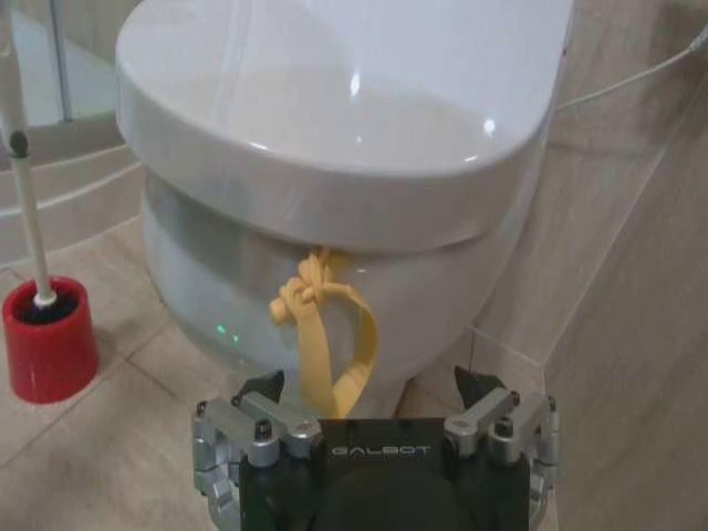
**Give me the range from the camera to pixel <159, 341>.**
57 centimetres

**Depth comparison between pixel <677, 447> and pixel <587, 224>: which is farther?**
pixel <587, 224>

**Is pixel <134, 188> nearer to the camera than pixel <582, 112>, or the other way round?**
pixel <582, 112>

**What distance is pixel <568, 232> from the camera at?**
73 centimetres

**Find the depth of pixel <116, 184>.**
80 centimetres

